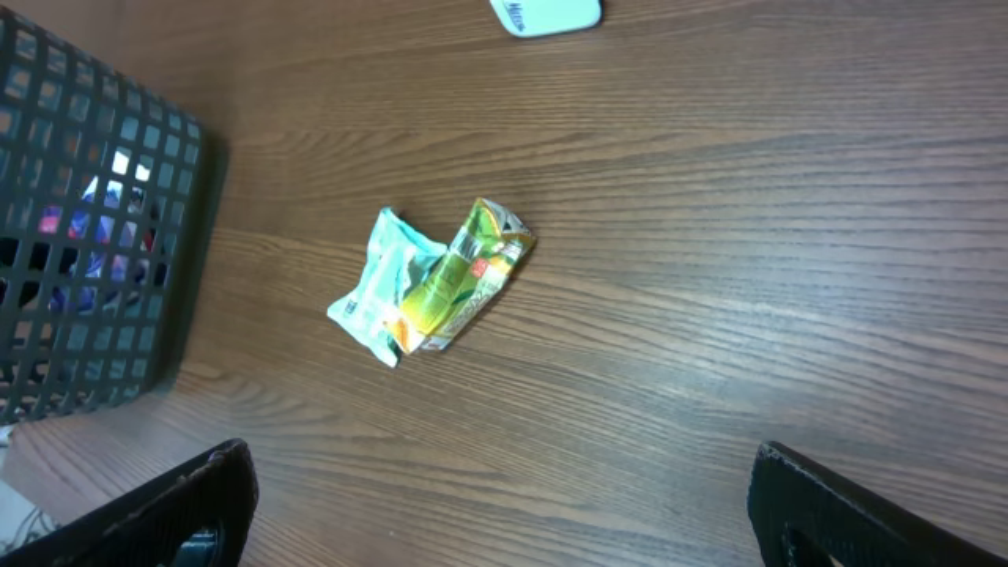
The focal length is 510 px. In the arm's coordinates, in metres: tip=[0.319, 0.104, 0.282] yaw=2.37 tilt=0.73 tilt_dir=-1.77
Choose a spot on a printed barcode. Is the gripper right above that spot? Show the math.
Printed barcode: at (463, 244)
Going straight down, the gripper lands at: (682, 397)
Error right in the image: about -0.144 m
Error up in the image: about 0.109 m
Image right, in the arm's axes = (cos(yaw), sin(yaw)) = (cos(2.37), sin(2.37)) = (-0.717, 0.697)
Image up, in the arm's axes = (-sin(yaw), cos(yaw)) = (-0.697, -0.717)
Move = error right * image right + error up * image up = -0.144 * (-0.717, 0.697) + 0.109 * (-0.697, -0.717) = (0.027, -0.179) m
Goal = tip + move = (0.319, 0.104) + (0.027, -0.179) = (0.346, -0.075) m
Length of the move = sqrt(0.027^2 + (-0.179)^2) = 0.181 m
Lined up (within 0.02 m)? 0.181 >= 0.02, so no
